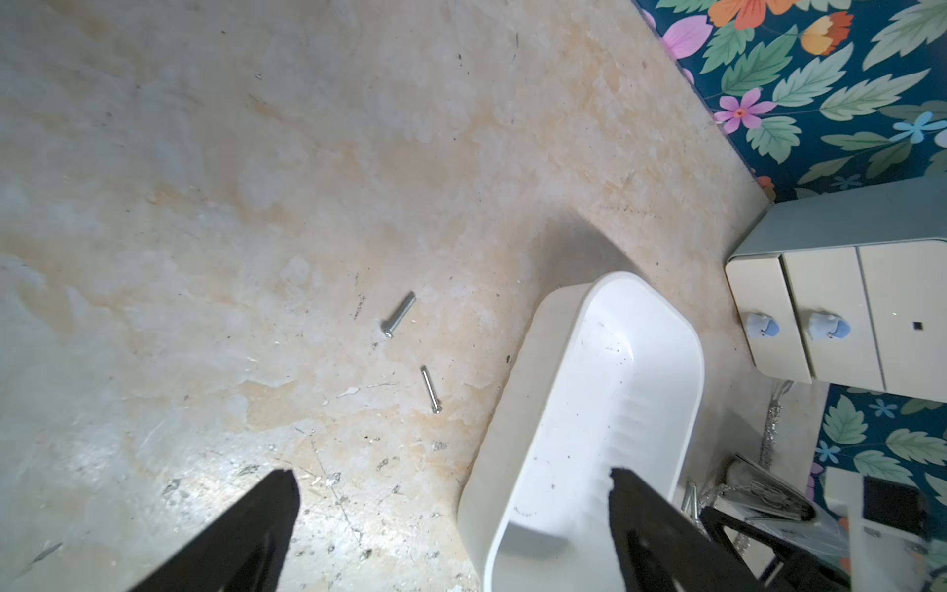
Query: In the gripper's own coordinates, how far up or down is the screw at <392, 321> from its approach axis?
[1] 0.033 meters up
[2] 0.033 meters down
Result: [2] 0.033 meters down
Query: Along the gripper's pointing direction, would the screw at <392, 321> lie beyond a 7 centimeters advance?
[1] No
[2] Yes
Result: [2] Yes
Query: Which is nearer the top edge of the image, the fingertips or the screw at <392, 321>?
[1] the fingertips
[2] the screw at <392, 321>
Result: [2] the screw at <392, 321>
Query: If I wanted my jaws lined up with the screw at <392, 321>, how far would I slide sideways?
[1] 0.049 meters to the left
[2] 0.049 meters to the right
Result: [1] 0.049 meters to the left
